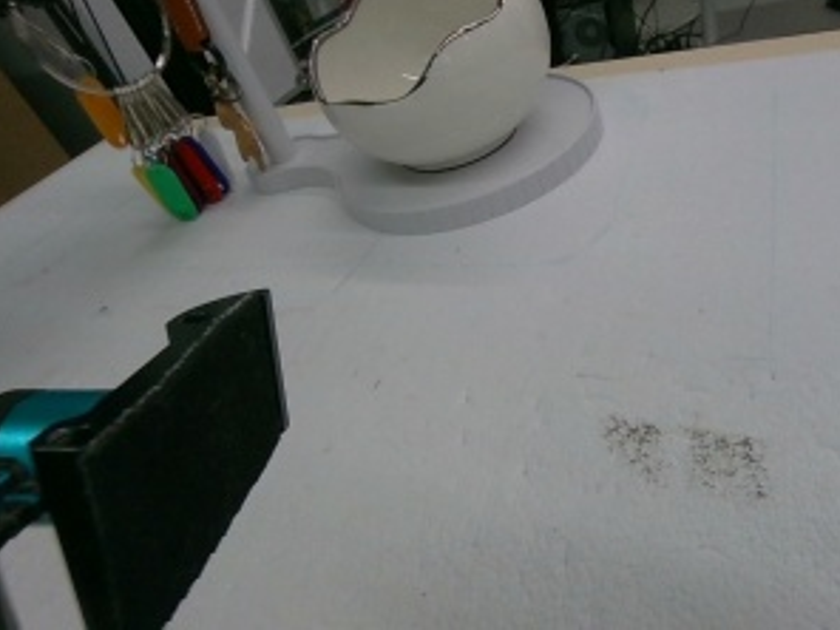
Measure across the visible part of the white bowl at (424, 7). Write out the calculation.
True size ≈ 12.4 cm
Opposite edges: (327, 116), (540, 10)
Apparent size = √((540 - 327)² + (116 - 10)²) = 238 px
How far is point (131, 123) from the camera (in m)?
0.392
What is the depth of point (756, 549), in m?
0.165
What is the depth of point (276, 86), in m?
2.473
